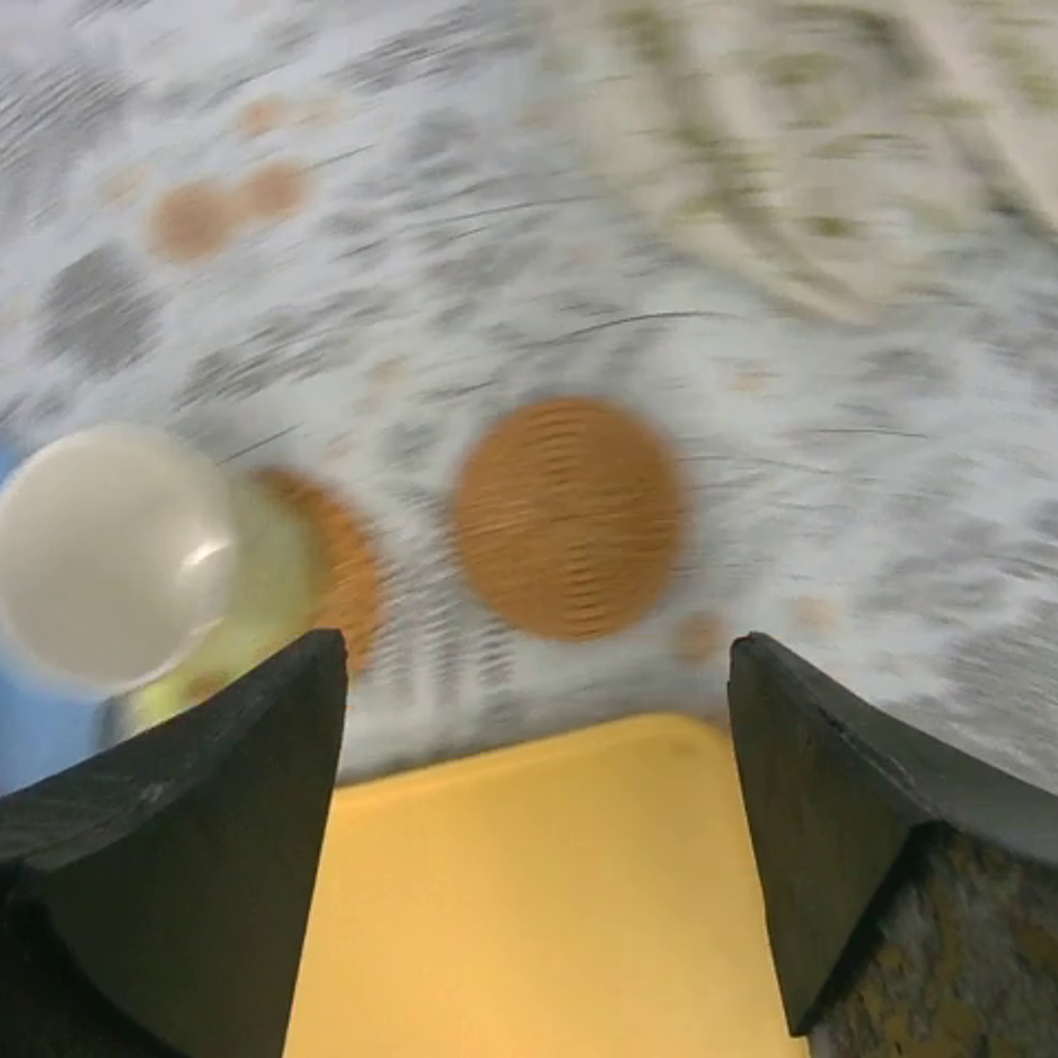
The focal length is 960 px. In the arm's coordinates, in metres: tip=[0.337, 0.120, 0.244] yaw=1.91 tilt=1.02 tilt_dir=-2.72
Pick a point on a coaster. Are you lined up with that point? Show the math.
Coaster: pixel (569, 490)
Going straight down, the gripper lands at: (627, 669)
Error right in the picture: about -0.021 m
Error up in the picture: about 0.072 m
Picture right, in the arm's axes = (cos(yaw), sin(yaw)) = (cos(1.91), sin(1.91)) = (-0.333, 0.943)
Picture up, in the arm's axes = (-sin(yaw), cos(yaw)) = (-0.943, -0.333)
Move = error right * picture right + error up * picture up = -0.021 * (-0.333, 0.943) + 0.072 * (-0.943, -0.333) = (-0.061, -0.044) m
New position = tip + move = (0.337, 0.120) + (-0.061, -0.044) = (0.276, 0.076) m
Length of the move = sqrt((-0.061)^2 + (-0.044)^2) = 0.075 m
Lined up (within 0.02 m)? 0.075 >= 0.02, so no
